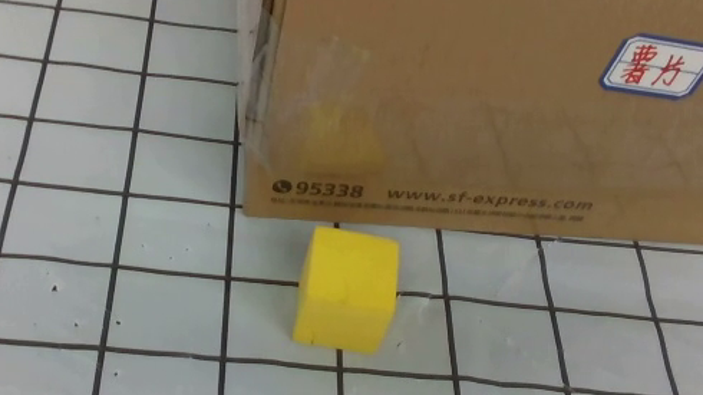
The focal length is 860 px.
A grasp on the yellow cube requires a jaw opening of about 3.9 cm.
